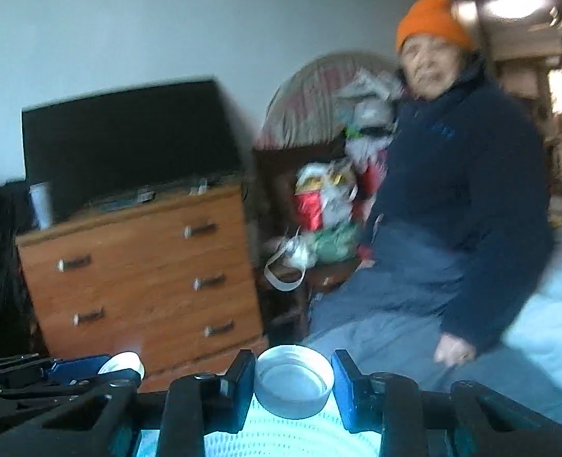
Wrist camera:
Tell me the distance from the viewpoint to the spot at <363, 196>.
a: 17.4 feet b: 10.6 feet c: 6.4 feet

c: 6.4 feet

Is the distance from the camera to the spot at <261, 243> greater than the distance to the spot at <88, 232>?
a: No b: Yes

b: Yes

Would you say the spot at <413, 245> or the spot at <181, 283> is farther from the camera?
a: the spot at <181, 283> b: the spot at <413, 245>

a: the spot at <181, 283>

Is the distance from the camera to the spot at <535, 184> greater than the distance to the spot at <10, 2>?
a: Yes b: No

b: No

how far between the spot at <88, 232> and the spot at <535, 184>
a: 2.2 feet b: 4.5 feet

b: 4.5 feet

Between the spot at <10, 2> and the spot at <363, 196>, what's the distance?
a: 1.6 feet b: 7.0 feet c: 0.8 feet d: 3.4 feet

b: 7.0 feet

